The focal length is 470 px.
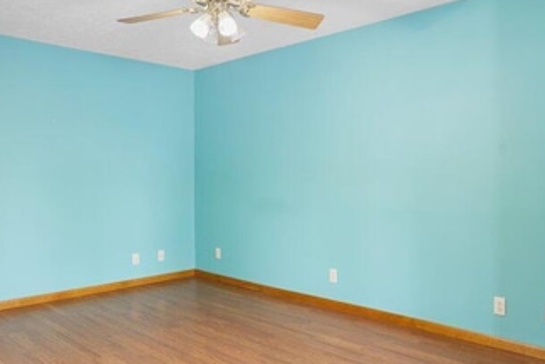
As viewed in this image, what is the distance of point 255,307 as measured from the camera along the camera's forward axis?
14.3 feet

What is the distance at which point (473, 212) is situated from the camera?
3388 millimetres

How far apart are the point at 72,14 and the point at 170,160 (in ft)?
7.03

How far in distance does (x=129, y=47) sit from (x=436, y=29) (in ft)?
9.42

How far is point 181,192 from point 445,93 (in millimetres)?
3238

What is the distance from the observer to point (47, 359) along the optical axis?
3.13m

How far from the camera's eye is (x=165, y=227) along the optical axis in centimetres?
544

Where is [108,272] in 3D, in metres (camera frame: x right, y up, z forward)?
(-1.72, -0.95, 4.96)

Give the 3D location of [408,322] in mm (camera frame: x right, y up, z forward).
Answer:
(1073, -1112, 3750)

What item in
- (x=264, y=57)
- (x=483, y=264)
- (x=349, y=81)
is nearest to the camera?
(x=483, y=264)

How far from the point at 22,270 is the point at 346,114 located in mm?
3300

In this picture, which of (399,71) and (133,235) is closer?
(399,71)

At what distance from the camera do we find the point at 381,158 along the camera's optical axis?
3.92 meters

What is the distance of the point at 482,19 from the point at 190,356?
308 centimetres

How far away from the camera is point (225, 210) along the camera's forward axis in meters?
5.33

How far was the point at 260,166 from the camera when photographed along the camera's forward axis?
4.96m

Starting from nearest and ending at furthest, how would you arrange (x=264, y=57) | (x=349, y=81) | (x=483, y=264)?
(x=483, y=264)
(x=349, y=81)
(x=264, y=57)

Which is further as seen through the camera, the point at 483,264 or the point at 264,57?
the point at 264,57

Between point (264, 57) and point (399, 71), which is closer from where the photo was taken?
point (399, 71)

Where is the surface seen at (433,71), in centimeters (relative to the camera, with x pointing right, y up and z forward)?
(122, 84, 358)

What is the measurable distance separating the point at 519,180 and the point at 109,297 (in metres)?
3.79

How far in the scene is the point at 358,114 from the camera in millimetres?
4081

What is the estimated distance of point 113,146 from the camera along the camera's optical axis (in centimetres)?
499
